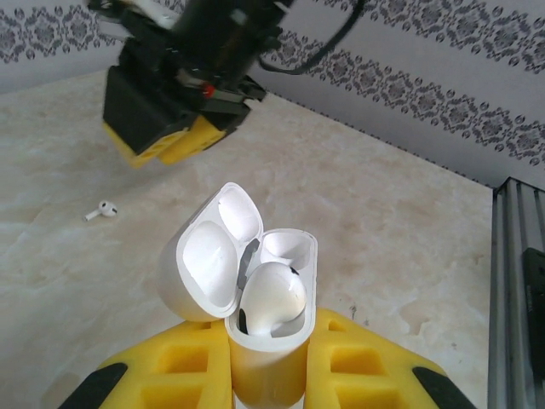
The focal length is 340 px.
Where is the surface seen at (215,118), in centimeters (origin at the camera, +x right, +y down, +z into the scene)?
(-4.1, -7.0, 26.3)

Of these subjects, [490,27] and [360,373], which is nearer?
[360,373]

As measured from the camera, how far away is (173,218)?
0.37 meters

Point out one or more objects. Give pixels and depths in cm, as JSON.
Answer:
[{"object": "open white case", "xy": [204, 273], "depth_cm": 8.0}]

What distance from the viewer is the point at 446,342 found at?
1.044 feet

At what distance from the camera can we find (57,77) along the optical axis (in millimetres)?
564

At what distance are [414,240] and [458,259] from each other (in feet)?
0.19

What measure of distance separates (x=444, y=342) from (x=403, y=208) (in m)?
0.20

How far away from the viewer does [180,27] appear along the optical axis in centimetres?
20.7

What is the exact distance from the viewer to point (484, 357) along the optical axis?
1.027 ft

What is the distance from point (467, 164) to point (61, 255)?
26.48 inches

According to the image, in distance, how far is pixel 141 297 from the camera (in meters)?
0.29

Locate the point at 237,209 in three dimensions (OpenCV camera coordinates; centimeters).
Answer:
(-1.0, 0.1, 11.3)

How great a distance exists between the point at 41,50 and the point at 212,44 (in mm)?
483

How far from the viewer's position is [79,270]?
0.30 meters

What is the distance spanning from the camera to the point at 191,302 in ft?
0.23

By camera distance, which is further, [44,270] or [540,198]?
[540,198]

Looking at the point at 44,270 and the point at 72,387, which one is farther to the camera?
the point at 44,270
